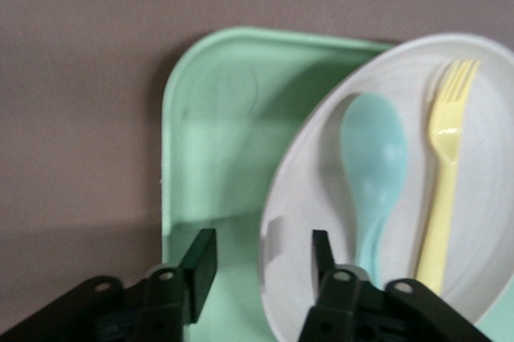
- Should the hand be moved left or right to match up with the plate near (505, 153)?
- Right.
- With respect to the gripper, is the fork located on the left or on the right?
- Right.
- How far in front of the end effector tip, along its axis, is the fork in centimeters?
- 3.1 cm.
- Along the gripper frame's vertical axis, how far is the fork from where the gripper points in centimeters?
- Up by 7.0 cm.
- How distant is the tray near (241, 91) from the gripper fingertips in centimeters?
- 8.3 cm.
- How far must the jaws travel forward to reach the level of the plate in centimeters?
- 5.3 cm.
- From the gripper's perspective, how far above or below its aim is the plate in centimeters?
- Up by 4.6 cm.
